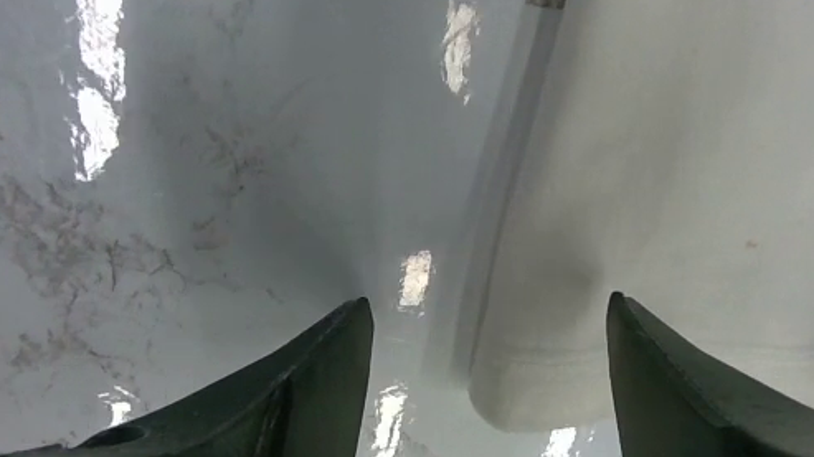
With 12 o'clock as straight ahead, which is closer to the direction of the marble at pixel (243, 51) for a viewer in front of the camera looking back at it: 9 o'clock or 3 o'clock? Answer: 3 o'clock
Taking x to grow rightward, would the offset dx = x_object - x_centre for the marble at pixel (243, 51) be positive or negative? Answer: negative
